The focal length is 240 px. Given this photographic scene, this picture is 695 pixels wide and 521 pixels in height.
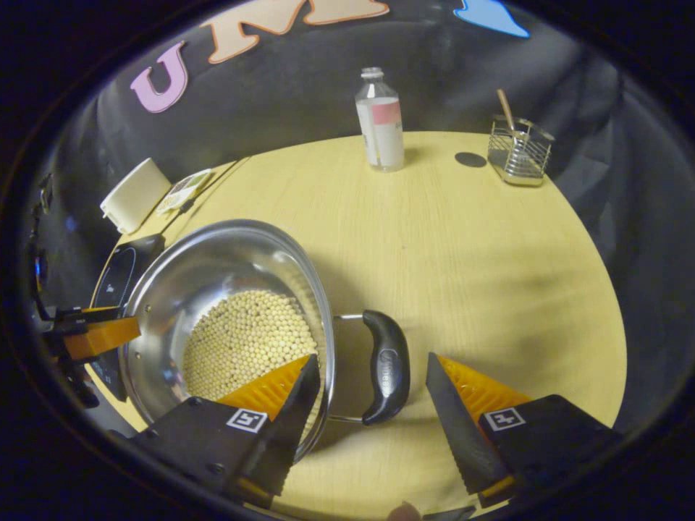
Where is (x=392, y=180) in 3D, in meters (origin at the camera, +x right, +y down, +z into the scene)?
(0.064, -0.136, 0.323)

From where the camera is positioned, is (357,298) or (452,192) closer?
(357,298)

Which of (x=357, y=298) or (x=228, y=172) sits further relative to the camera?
(x=228, y=172)

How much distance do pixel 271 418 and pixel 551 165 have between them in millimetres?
717

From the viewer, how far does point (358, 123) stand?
431 millimetres

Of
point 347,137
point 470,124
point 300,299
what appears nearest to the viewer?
point 300,299

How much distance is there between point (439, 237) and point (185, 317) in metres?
0.33

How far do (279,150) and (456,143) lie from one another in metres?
0.41

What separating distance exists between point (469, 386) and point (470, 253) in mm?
167

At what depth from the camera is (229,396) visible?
8.5cm

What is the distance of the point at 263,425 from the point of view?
0.06 m

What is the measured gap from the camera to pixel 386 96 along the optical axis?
0.752 feet

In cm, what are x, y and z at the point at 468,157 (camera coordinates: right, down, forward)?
(20.3, -20.7, 32.7)

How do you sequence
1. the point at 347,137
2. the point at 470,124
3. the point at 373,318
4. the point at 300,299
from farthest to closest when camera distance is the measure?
1. the point at 347,137
2. the point at 470,124
3. the point at 300,299
4. the point at 373,318

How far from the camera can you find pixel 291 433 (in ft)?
0.25

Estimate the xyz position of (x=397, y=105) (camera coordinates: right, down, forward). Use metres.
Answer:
(0.059, -0.240, 0.243)

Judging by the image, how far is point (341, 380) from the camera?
0.571 ft

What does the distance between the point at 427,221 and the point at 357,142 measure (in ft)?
0.99

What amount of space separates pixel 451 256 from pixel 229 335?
0.26 metres

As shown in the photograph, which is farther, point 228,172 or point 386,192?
point 228,172

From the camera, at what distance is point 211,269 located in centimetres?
23.9

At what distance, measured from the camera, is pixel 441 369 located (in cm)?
11.4

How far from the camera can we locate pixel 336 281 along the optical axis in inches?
9.32
